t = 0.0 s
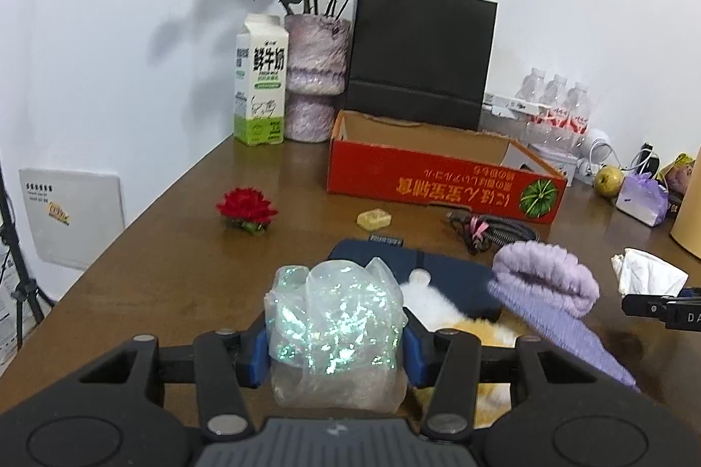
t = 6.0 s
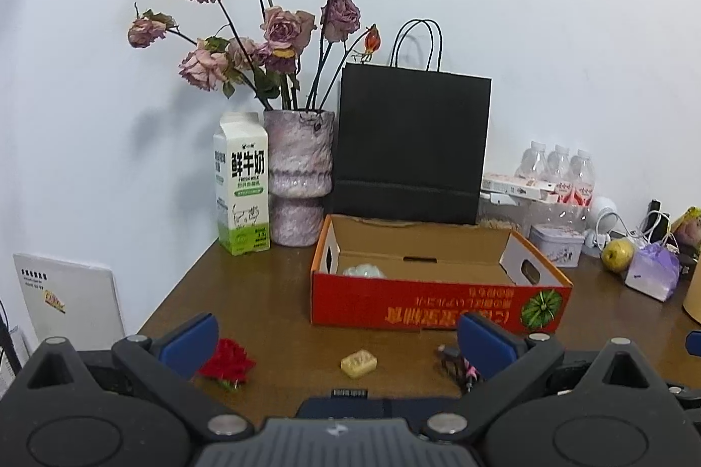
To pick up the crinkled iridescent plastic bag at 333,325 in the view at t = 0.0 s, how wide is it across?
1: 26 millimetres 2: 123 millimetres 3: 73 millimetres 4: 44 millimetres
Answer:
4: 44 millimetres
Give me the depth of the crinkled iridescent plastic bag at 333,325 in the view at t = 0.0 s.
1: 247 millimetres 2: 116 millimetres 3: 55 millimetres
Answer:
2: 116 millimetres
